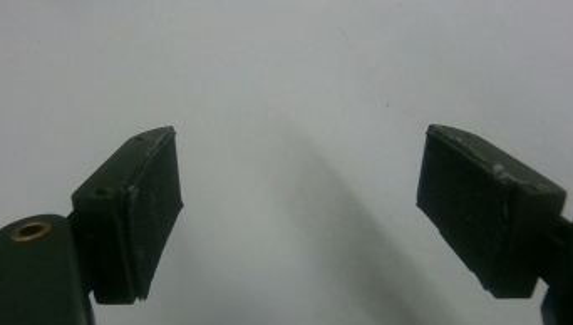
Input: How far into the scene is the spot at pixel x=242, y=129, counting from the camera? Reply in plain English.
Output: From the lens, the spot at pixel x=242, y=129 is about 6.7 in away.
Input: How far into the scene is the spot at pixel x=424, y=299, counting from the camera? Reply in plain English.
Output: From the lens, the spot at pixel x=424, y=299 is about 5.2 in away.
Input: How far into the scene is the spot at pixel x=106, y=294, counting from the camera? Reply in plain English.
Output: From the lens, the spot at pixel x=106, y=294 is about 2.9 in away.
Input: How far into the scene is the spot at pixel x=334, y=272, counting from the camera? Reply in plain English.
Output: From the lens, the spot at pixel x=334, y=272 is about 5.5 in away.
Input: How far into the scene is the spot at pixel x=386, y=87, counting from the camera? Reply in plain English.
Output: From the lens, the spot at pixel x=386, y=87 is about 6.7 in away.
